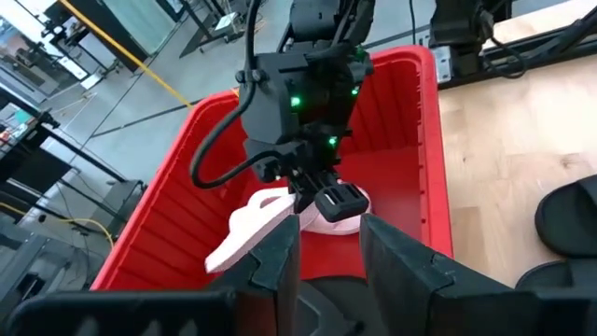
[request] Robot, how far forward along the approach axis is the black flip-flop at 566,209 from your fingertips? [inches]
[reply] 9.4
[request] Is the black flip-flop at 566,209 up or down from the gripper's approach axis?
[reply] down
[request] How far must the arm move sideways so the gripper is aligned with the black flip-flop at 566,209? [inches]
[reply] right: 12.7
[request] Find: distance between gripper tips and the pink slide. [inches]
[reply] 12.6
